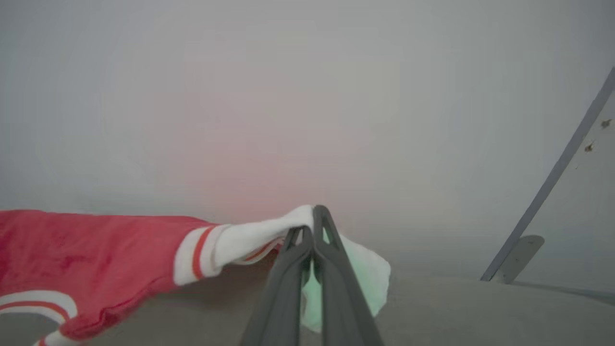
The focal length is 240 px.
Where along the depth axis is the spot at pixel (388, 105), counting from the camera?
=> 27.9 centimeters
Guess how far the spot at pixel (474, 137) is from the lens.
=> 28.4 centimeters
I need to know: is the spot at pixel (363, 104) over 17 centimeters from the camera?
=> yes
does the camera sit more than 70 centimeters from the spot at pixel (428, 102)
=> no
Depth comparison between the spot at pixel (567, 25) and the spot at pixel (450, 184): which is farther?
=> the spot at pixel (450, 184)
